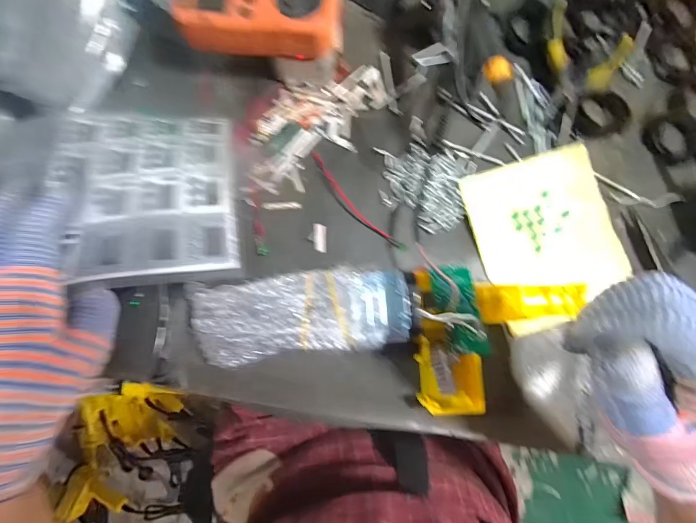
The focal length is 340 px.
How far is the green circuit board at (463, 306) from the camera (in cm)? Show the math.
Edges: (445, 265), (469, 353)
True size ≈ 7.6 cm
Apparent size = sqrt((469 - 445)^2 + (353 - 265)^2) = 91 px
Distance from the camera = focal length * true size / apparent size = 340 * 7.6 / 91 = 28.4 cm
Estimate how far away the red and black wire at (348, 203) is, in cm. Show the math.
Edges: (311, 154), (399, 248)
True size ≈ 12.2 cm
Apparent size = sqrt((399 - 311)^2 + (248 - 154)^2) = 129 px
Distance from the camera = focal length * true size / apparent size = 340 * 12.2 / 129 = 32.2 cm
